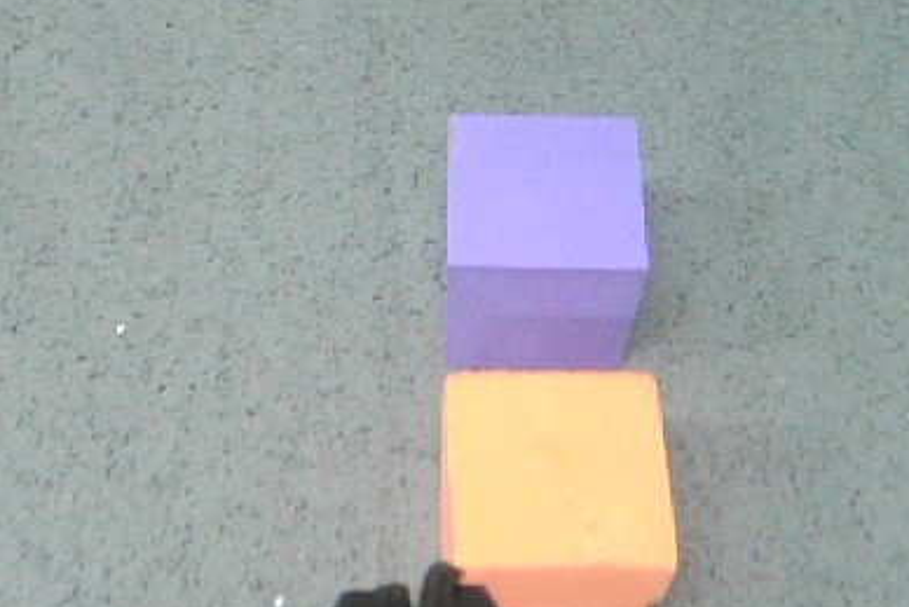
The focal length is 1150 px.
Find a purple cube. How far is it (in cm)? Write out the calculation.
Pixel: (547, 249)
Edge pixels: (448, 242), (645, 242)
Size in the image = 645 - 448 = 197 px
Physical size ~ 5.9 cm
Distance = focal length * physical size / size in the image = 1150 * 5.9 / 197 = 34.4 cm
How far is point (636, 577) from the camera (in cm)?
29.9
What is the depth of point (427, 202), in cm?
43.2
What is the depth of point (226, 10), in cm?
48.3
